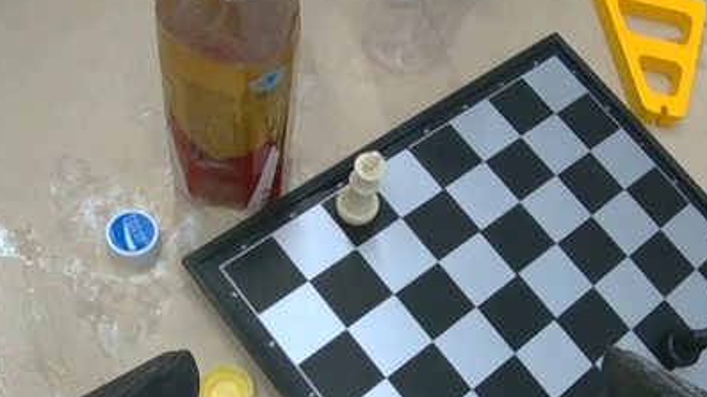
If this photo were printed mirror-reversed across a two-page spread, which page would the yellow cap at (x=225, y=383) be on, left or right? Right.
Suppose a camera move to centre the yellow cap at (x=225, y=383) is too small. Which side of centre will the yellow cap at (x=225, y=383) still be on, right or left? Left.
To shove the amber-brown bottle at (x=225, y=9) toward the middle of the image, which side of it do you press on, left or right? Left.
